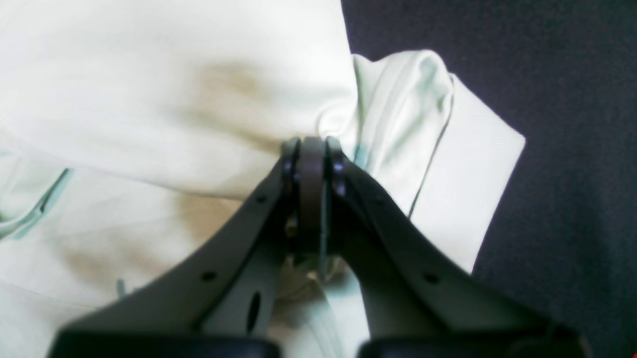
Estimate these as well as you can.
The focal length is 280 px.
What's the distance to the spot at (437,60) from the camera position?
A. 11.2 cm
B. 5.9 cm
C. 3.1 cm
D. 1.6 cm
A

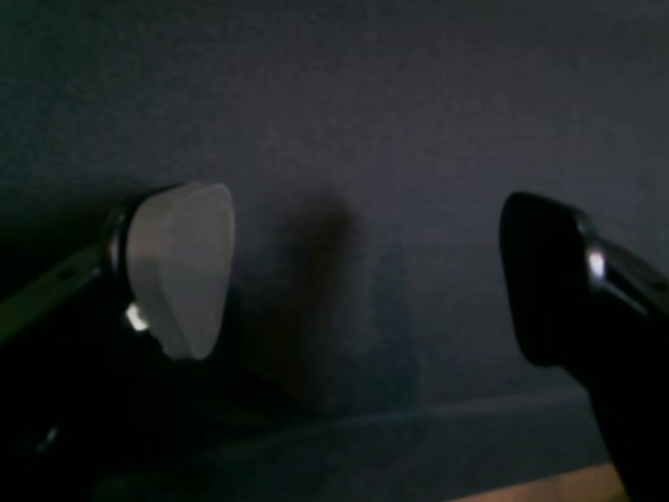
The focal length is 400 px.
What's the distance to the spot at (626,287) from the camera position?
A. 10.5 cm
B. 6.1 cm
B

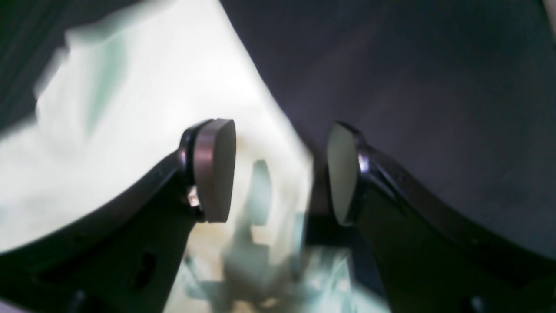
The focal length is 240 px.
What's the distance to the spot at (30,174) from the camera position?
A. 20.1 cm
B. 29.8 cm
A

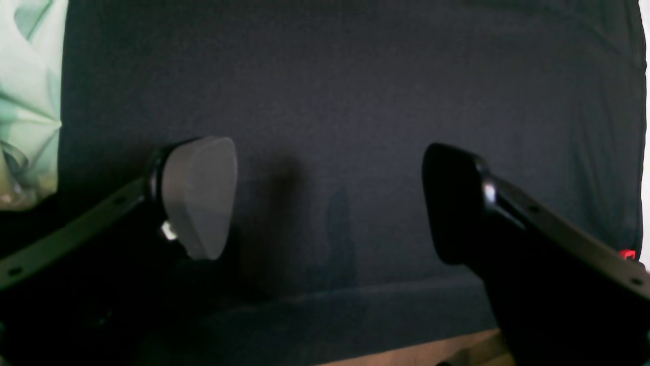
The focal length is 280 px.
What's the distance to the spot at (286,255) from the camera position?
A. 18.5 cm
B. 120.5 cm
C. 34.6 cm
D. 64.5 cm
A

